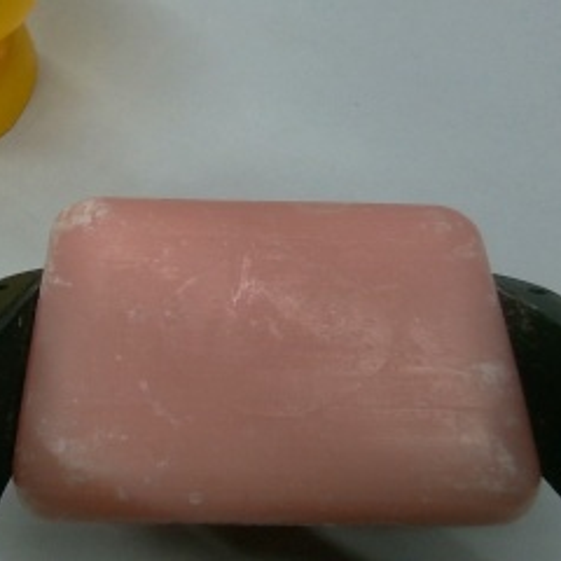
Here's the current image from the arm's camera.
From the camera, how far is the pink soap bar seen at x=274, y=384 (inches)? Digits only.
2.8
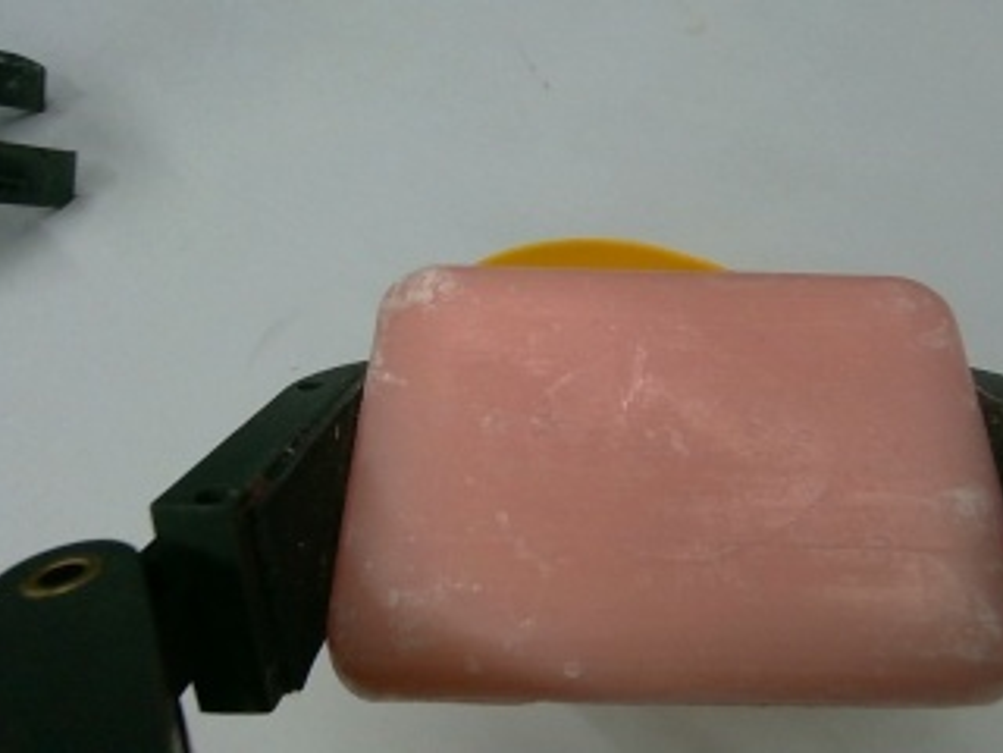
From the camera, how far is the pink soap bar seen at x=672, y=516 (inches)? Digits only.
2.8
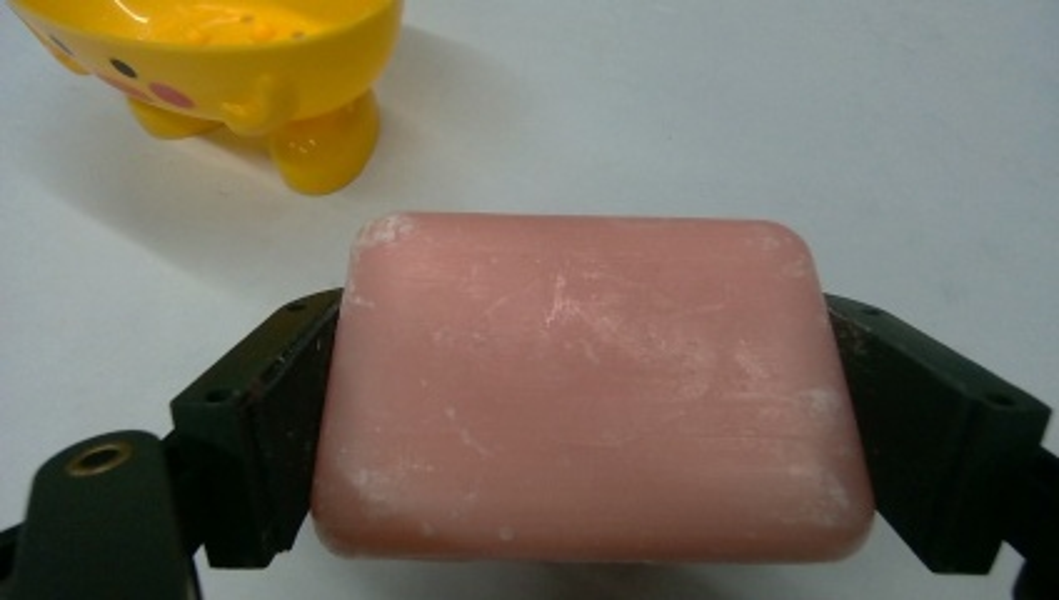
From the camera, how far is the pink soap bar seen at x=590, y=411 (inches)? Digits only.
2.9
